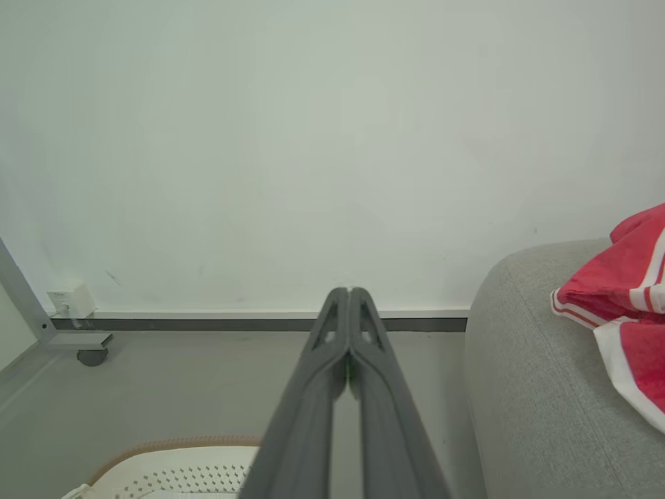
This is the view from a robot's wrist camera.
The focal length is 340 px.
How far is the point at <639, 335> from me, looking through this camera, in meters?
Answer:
about 0.209 m
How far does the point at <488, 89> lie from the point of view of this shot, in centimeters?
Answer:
about 57.0 cm
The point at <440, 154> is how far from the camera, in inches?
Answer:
about 24.8 in
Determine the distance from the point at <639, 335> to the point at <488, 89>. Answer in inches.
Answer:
about 19.3 in
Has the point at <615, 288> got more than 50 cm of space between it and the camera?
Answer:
no
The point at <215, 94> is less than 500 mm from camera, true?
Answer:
no
